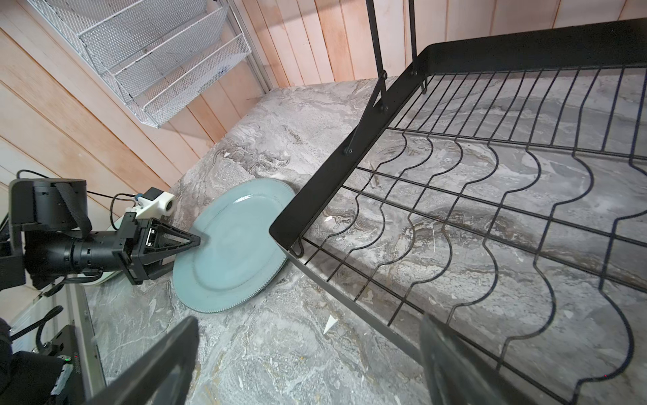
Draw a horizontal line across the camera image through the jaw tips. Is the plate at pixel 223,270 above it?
yes

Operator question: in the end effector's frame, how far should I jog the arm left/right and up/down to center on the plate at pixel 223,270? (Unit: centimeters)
12.4 cm left / 15.8 cm down

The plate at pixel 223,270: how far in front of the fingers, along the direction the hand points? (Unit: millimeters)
200 mm

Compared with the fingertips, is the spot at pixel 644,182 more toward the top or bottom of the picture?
top

